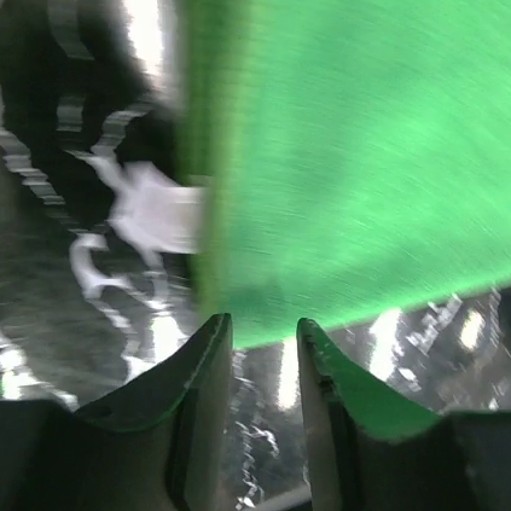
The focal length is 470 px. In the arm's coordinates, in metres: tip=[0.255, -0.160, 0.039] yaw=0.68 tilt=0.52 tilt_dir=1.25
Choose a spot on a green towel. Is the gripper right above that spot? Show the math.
Green towel: at (408, 140)
Spot straight below the gripper: (234, 287)
Offset right in the picture: about 0.066 m
Offset up in the picture: about 0.045 m
Picture right, in the arm's axes = (cos(yaw), sin(yaw)) = (cos(0.68), sin(0.68)) = (0.778, 0.629)
Picture up, in the arm's axes = (-sin(yaw), cos(yaw)) = (-0.629, 0.778)
Move = offset right * picture right + offset up * picture up = 0.066 * (0.778, 0.629) + 0.045 * (-0.629, 0.778) = (0.023, 0.077) m
Goal = tip + move = (0.255, -0.160) + (0.023, 0.077) = (0.278, -0.083) m
Distance to move = sqrt(0.023^2 + 0.077^2) = 0.080 m
Lined up (within 0.02 m)? 0.080 >= 0.02, so no
